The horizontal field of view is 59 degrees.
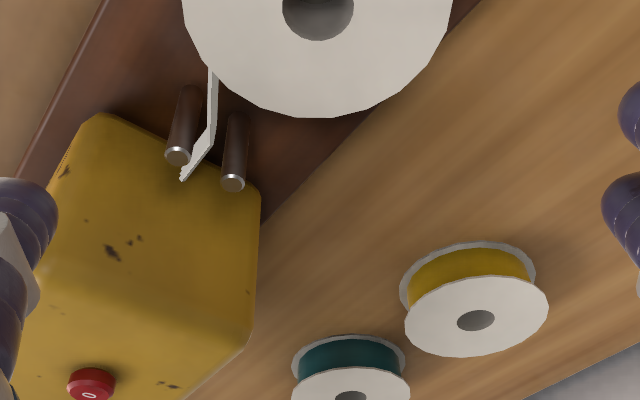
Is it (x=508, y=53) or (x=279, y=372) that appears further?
(x=279, y=372)

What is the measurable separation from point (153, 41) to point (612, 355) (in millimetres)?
431

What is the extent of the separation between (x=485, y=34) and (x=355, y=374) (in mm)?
252

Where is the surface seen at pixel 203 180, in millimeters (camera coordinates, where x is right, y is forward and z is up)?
(-53, 256, 9)

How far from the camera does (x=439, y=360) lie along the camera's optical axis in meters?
0.45

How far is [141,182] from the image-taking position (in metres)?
0.23

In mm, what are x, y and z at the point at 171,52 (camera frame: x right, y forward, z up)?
(-61, 233, 61)

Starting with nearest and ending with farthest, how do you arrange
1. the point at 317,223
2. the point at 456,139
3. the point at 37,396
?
the point at 37,396 < the point at 456,139 < the point at 317,223

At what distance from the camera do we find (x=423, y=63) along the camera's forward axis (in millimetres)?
204

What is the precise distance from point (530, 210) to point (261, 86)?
19.4 cm

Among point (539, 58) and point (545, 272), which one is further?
point (545, 272)

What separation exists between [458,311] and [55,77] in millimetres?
257

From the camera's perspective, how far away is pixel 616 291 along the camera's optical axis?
0.39 meters

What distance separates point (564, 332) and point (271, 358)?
8.71 inches

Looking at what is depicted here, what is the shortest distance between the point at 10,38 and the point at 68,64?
2.4 centimetres

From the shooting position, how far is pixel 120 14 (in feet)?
0.72

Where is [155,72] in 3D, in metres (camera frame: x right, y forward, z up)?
(-0.069, 0.239, 0.054)

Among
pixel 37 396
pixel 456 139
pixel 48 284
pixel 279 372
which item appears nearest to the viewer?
pixel 48 284

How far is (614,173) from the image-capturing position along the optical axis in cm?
31.1

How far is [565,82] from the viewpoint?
0.880ft

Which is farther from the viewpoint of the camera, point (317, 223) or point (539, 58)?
point (317, 223)

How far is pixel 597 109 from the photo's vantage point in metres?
0.28

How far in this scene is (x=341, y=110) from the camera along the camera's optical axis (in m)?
0.22
